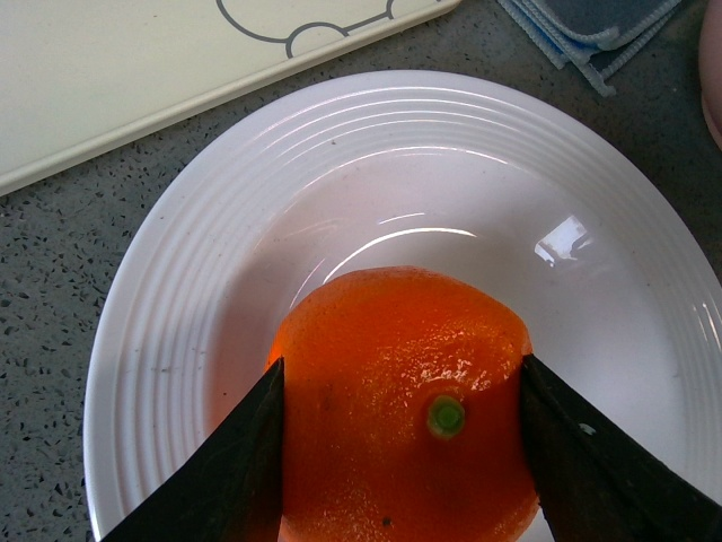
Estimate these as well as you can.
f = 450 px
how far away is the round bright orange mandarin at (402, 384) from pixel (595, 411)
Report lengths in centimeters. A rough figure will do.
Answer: 4 cm
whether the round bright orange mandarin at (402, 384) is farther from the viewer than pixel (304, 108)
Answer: No
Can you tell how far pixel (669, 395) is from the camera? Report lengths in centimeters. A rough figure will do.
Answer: 16 cm
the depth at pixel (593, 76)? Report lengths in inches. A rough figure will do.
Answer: 9 in
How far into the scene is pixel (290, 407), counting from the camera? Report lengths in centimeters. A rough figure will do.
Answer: 9 cm
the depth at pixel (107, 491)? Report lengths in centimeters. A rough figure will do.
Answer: 11 cm
